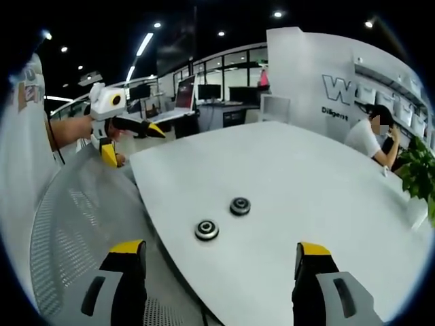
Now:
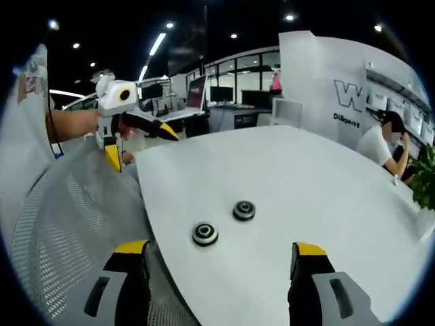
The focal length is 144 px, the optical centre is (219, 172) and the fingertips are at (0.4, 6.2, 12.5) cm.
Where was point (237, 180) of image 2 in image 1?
[231, 178]
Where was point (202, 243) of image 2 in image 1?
[204, 238]
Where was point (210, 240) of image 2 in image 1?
[211, 235]
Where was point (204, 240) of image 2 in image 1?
[206, 235]
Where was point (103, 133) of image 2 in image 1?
[99, 134]
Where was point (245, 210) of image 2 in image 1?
[241, 206]
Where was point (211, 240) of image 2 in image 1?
[213, 235]
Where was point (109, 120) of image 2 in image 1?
[102, 124]
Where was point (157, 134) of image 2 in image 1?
[145, 134]
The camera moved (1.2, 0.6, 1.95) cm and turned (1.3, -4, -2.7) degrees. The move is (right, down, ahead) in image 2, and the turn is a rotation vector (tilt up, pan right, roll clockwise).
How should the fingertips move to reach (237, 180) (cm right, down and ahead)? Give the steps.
In image 1: (231, 178)
Lens distortion: small
Corrected for the turn = (231, 178) rotated by (-1.3, 4, 2.7) degrees = (241, 182)
Parallax in x = 241 - 237 = 4 px, too small to triangulate
Estimated depth ≈ 37.4 cm
Right of the camera ≈ 4.8 cm
Down from the camera ≈ 2.2 cm
Offset = (right, down, depth) - fingertips = (4.8, 2.2, 37.4) - (0.4, 6.2, 12.5) = (4.4, -4.0, 24.9) cm
Is that point where the fingertips would close? no
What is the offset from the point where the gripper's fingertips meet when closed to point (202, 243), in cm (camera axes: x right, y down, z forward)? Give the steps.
In image 1: (204, 238)
Lens distortion: small
Corrected for the turn = (204, 238) rotated by (-1.3, 4, 2.7) degrees = (211, 241)
Parallax in x = 211 - 202 = 9 px, too small to triangulate
Estimated depth ≈ 20.0 cm
Right of the camera ≈ -2.6 cm
Down from the camera ≈ 10.8 cm
Offset = (right, down, depth) - fingertips = (-2.6, 10.8, 20.0) - (0.4, 6.2, 12.5) = (-3.0, 4.6, 7.5) cm
Is that point where the fingertips would close? no
